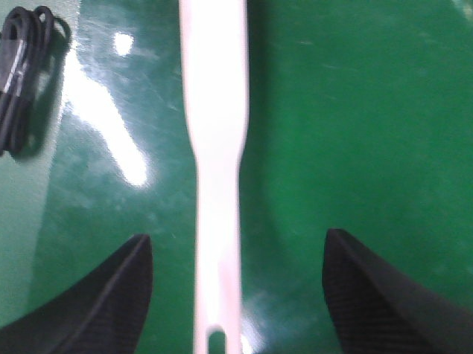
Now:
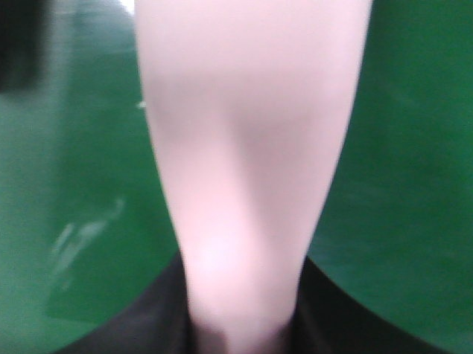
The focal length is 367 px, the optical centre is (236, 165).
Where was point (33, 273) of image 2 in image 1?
[22, 288]
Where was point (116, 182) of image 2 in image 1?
[82, 210]
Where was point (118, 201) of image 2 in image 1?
[83, 223]
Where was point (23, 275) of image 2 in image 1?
[15, 291]
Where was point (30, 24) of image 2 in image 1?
[35, 119]
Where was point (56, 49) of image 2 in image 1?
[48, 132]
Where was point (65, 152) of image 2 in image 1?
[50, 192]
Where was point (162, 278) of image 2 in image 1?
on the gripper
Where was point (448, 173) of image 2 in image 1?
[288, 178]
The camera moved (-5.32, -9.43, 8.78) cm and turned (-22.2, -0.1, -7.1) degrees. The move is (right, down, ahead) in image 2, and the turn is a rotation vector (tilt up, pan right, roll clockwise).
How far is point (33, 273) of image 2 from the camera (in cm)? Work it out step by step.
In image 1: (22, 288)
Lens distortion: small
Corrected for the turn = (22, 288) rotated by (22.2, 0.1, 7.1) degrees = (26, 116)
Shift in y = 116 - 273 = -157 px
Pixels from centre = 116 - 165 = -49 px
Depth = (focal length × move down - pixels from centre × move ahead) / shift = (367 × (-9.43) - (-49) × 8.78) / (-157) = (-3460.81 - (-430.22)) / (-157) = -3030.59 / (-157) = 19.3 cm
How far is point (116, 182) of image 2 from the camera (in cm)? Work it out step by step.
In image 1: (82, 210)
Lens distortion: small
Corrected for the turn = (82, 210) rotated by (22.2, 0.1, 7.1) degrees = (81, 45)
Shift in y = 45 - 182 = -137 px
Pixels from centre = 45 - 165 = -120 px
Depth = (focal length × move down - pixels from centre × move ahead) / shift = (367 × (-9.43) - (-120) × 8.78) / (-137) = (-3460.81 - (-1053.6)) / (-137) = -2407.21 / (-137) = 17.6 cm
